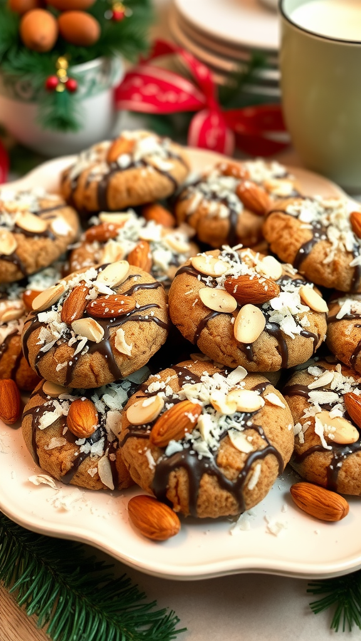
[INFO] greater camera distance (the red ribbon, the almond joy cookie located at x=206, y=437): The red ribbon
[INFO] the almond joy cookie located at x=206, y=437 measured width: 6.2 cm
